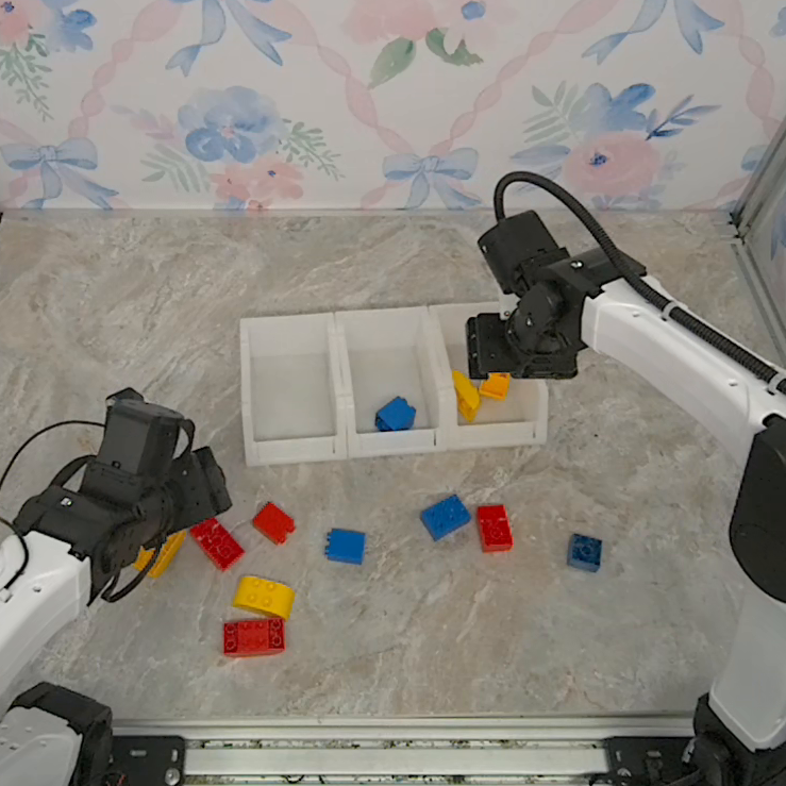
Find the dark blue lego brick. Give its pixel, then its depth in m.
(585, 553), 0.879 m
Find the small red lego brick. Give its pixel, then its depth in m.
(274, 522), 0.918 m
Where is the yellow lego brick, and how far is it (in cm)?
(277, 598), 85.5 cm
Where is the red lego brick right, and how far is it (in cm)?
(496, 537), 89.7 cm
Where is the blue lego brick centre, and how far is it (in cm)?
(341, 546), 90.8 cm
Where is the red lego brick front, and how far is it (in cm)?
(245, 636), 82.5 cm
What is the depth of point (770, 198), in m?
1.20
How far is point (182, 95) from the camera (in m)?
1.10
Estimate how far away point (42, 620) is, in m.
0.54
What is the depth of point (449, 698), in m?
0.81
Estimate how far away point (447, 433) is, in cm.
94.8
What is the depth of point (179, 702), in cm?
80.2
